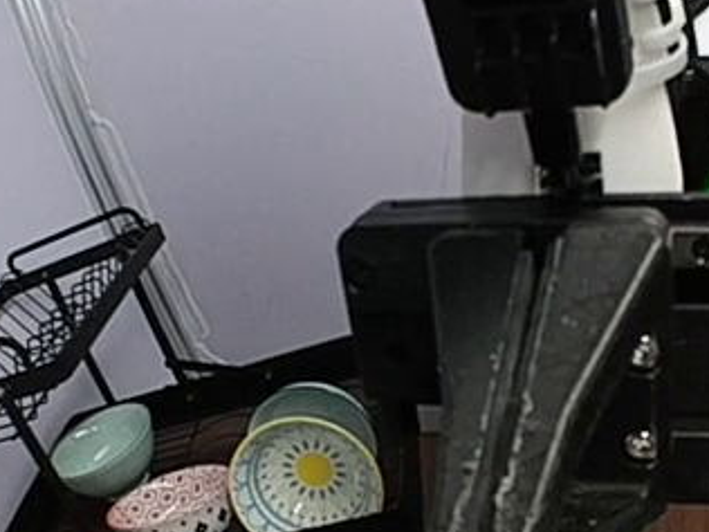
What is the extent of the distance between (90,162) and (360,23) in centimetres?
40.4

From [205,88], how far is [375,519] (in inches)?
20.58

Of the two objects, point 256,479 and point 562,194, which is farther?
point 256,479

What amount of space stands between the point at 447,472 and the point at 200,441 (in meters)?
0.711

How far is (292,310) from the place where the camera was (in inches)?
36.77

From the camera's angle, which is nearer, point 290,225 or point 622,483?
point 622,483

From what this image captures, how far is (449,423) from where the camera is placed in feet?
0.374

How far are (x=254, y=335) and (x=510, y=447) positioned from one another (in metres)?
0.890

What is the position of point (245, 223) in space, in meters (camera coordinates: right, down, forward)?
(-0.130, -0.051, 0.896)

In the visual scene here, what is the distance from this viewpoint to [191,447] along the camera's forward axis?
2.538 ft

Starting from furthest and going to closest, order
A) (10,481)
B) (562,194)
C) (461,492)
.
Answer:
(10,481)
(562,194)
(461,492)

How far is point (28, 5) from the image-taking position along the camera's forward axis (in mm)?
833

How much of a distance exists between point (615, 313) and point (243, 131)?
753mm

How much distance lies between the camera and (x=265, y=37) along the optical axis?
0.769 metres

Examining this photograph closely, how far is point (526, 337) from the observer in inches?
4.85

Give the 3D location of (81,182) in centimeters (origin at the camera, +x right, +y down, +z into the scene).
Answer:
(-34.7, -10.5, 91.5)

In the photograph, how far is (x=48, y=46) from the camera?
85.4 cm

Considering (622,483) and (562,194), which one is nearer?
(622,483)

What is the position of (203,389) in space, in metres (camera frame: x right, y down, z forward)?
(-0.167, 0.133, 0.810)

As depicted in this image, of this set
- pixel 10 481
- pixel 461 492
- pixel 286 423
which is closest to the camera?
pixel 461 492

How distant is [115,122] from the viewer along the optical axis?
89.5 cm

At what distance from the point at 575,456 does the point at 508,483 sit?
14 mm

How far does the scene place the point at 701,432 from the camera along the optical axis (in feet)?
0.484
